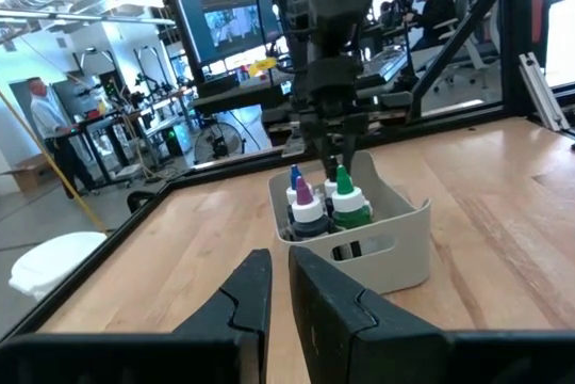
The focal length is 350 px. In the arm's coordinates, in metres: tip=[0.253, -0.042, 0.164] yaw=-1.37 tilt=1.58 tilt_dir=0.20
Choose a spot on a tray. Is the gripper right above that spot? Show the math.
Tray: pixel (380, 251)
Going straight down, the gripper lands: below the picture
Gap right in the picture ≈ 0.081 m
Gap up in the picture ≈ 0.167 m
Picture right, in the arm's axes = (cos(yaw), sin(yaw)) = (cos(-1.37), sin(-1.37)) = (0.199, -0.980)
Picture up, in the arm's axes = (-sin(yaw), cos(yaw)) = (0.980, 0.199)
Move = gap right × picture right + gap up × picture up = 0.081 × (0.199, -0.980) + 0.167 × (0.980, 0.199) = (0.180, -0.046) m
New position = tip + move = (0.253, -0.042) + (0.180, -0.046) = (0.433, -0.088) m
Length of the move = √(0.180² + (-0.046)²) = 0.186 m
Lined up (within 0.02 m)? 0.186 ≥ 0.02, so no
